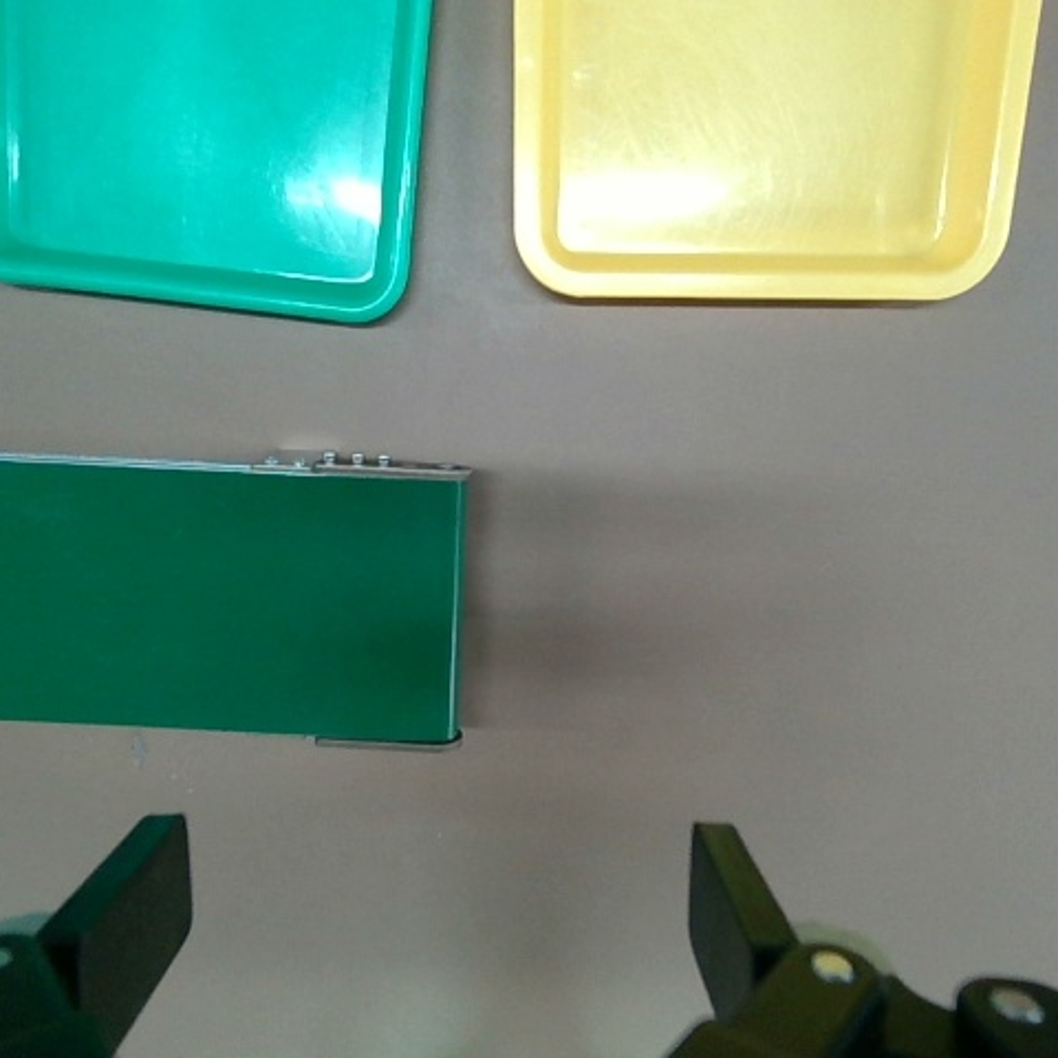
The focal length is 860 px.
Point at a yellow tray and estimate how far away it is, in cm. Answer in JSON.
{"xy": [715, 148], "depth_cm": 46.9}
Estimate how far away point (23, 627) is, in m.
0.468
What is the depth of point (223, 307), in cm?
49.3
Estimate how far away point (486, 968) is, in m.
0.592
